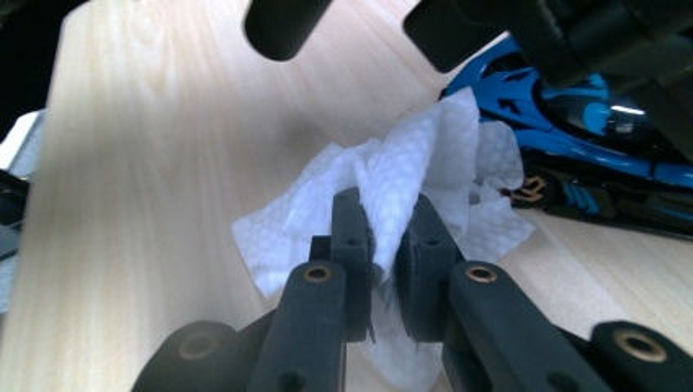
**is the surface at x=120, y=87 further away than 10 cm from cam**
yes

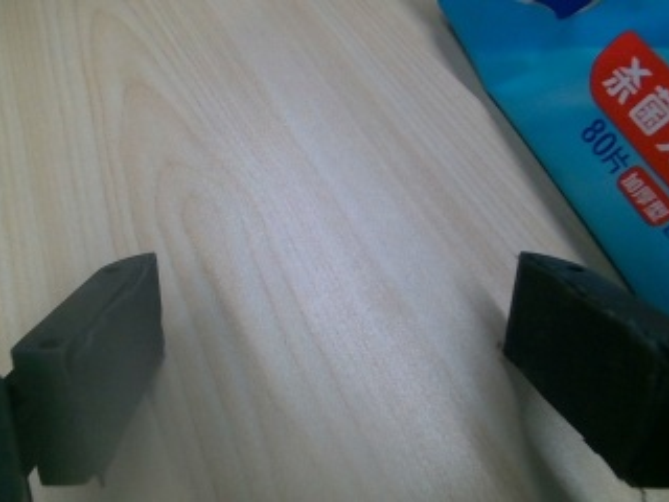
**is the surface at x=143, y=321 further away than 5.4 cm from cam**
yes

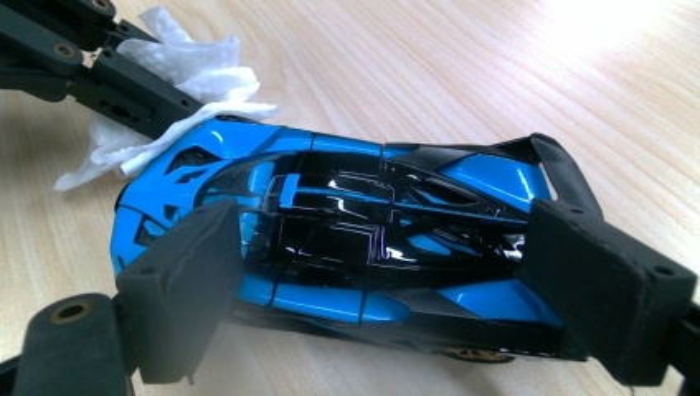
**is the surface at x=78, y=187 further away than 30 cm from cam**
no

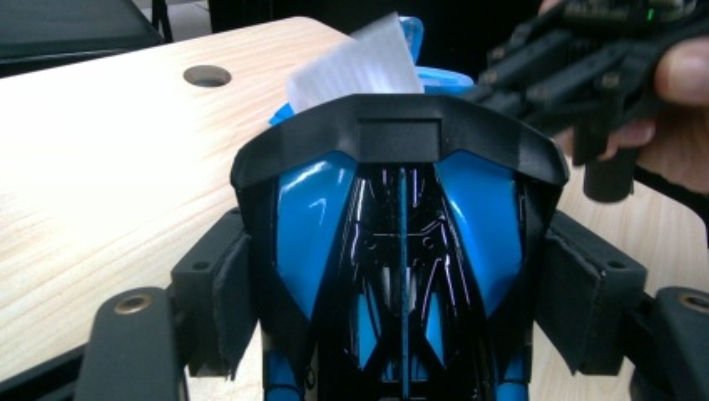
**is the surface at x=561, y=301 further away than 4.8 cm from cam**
yes

